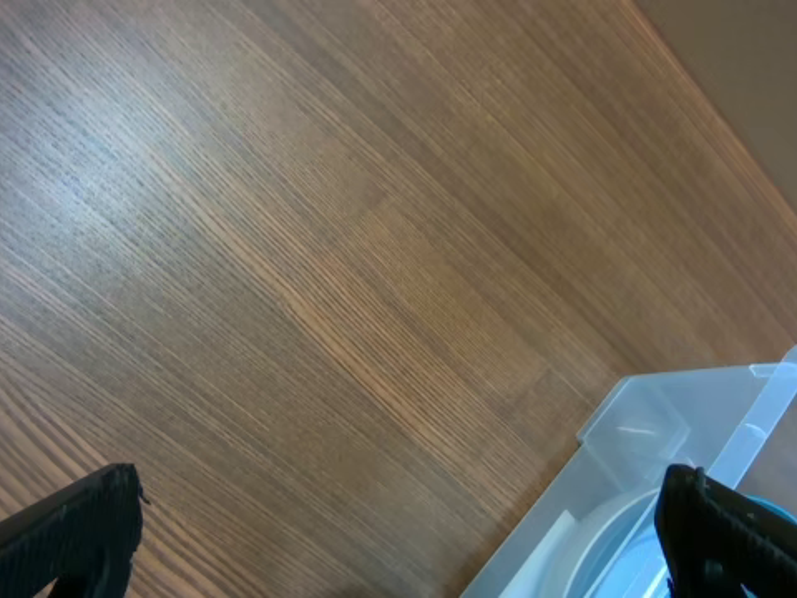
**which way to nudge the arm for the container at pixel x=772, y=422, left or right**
right

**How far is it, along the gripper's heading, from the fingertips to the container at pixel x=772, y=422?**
5.3 inches

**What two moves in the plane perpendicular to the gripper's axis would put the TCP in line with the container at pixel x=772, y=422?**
right by 7.0 inches and down by 3.7 inches

